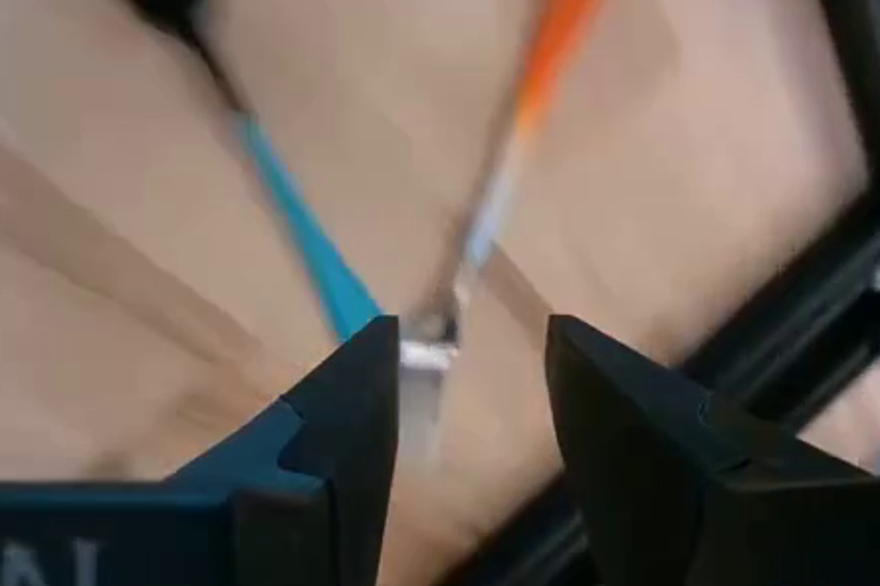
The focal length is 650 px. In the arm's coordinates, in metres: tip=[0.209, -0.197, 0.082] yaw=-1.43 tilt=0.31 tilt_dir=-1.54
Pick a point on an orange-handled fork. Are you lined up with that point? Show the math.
Orange-handled fork: pixel (534, 64)
Going straight down, the gripper lands at: (367, 187)
Error right in the picture ≈ 0.052 m
Error up in the picture ≈ 0.033 m
Picture right, in the arm's axes = (cos(yaw), sin(yaw)) = (cos(-1.43), sin(-1.43)) = (0.140, -0.990)
Picture up, in the arm's axes = (-sin(yaw), cos(yaw)) = (0.990, 0.140)
Move = error right × picture right + error up × picture up = 0.052 × (0.140, -0.990) + 0.033 × (0.990, 0.140) = (0.040, -0.047) m
Goal = tip + move = (0.209, -0.197) + (0.040, -0.047) = (0.249, -0.244) m
Length of the move = √(0.040² + (-0.047)²) = 0.062 m
Lined up (within 0.02 m)? 0.062 ≥ 0.02, so no
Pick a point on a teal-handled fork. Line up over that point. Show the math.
Teal-handled fork: pixel (292, 218)
Going straight down, the gripper lands at: (367, 187)
Error right in the picture ≈ -0.023 m
Error up in the picture ≈ -0.007 m
Picture right, in the arm's axes = (cos(yaw), sin(yaw)) = (cos(-1.43), sin(-1.43)) = (0.140, -0.990)
Picture up, in the arm's axes = (-sin(yaw), cos(yaw)) = (0.990, 0.140)
Move = error right × picture right + error up × picture up = -0.023 × (0.140, -0.990) + (-0.007) × (0.990, 0.140) = (-0.010, 0.022) m
Goal = tip + move = (0.209, -0.197) + (-0.010, 0.022) = (0.199, -0.175) m
Length of the move = √((-0.010)² + 0.022²) = 0.024 m
Lined up before moving (within 0.02 m)? 0.024 ≥ 0.02, so no
